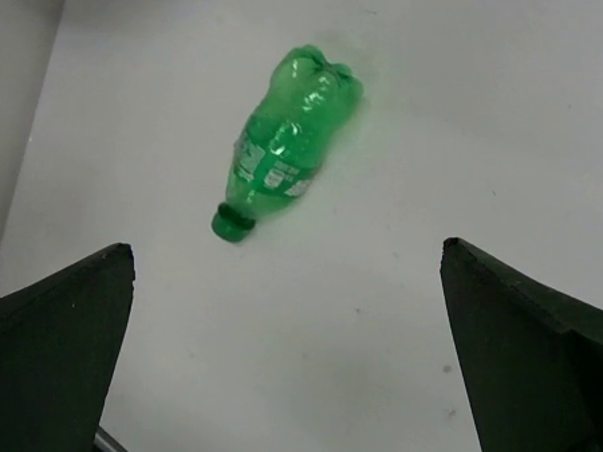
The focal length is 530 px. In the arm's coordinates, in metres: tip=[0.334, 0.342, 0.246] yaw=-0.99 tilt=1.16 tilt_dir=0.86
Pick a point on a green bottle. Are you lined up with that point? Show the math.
Green bottle: pixel (312, 95)
Spot straight below the gripper: (483, 272)
Error right in the picture ≈ -0.089 m
Error up in the picture ≈ 0.116 m
Picture right, in the arm's axes = (cos(yaw), sin(yaw)) = (cos(-0.99), sin(-0.99)) = (0.549, -0.836)
Picture up, in the arm's axes = (-sin(yaw), cos(yaw)) = (0.836, 0.549)
Move = error right * picture right + error up * picture up = -0.089 * (0.549, -0.836) + 0.116 * (0.836, 0.549) = (0.048, 0.138) m
Target = tip + move = (0.334, 0.342) + (0.048, 0.138) = (0.382, 0.480) m
Distance to move = sqrt(0.048^2 + 0.138^2) = 0.146 m
Lined up (within 0.02 m)? 0.146 >= 0.02, so no
